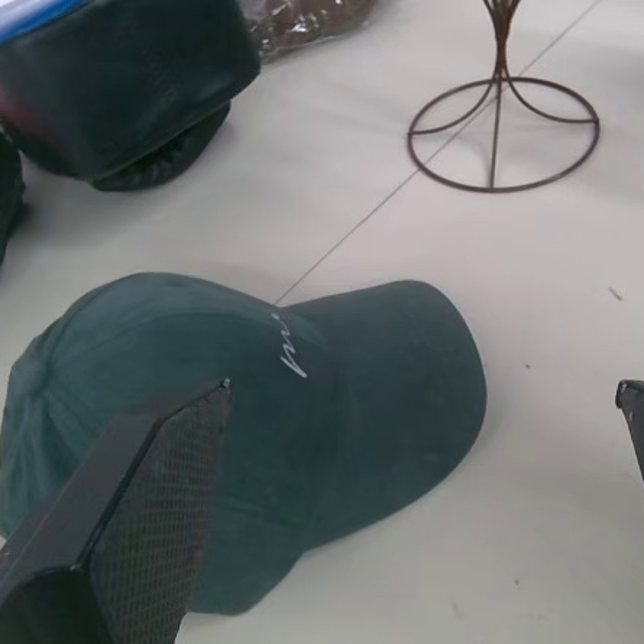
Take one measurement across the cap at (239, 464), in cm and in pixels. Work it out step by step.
Real span: about 15.3 cm
Edges: (234, 613), (245, 296)
Span in the image = sqrt((245 - 234)^2 + (613 - 296)^2) = 317 px
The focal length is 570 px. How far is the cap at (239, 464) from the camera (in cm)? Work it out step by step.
Distance = focal length * real span / span in the image = 570 * 15.3 / 317 = 27.5 cm
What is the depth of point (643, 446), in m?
0.095
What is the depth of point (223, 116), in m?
0.518
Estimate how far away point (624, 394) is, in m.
0.106
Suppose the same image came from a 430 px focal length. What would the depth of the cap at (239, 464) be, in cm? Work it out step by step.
Distance = focal length * real span / span in the image = 430 * 15.3 / 317 = 20.8 cm
